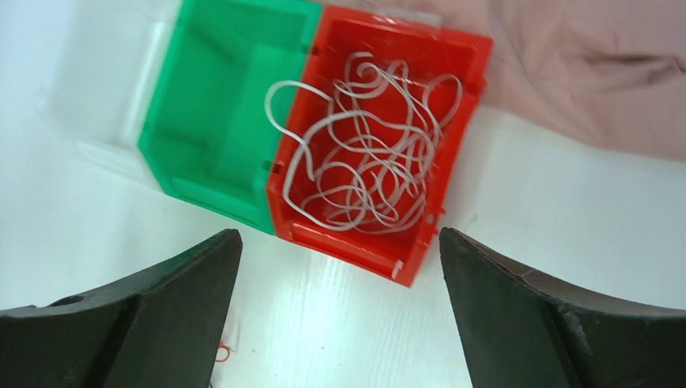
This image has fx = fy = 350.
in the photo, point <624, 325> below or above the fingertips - Below
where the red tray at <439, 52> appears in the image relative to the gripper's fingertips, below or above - Above
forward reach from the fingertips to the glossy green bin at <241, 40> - 24.6cm
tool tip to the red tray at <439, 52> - 16.5cm
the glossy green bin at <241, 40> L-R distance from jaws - Left 9.5cm
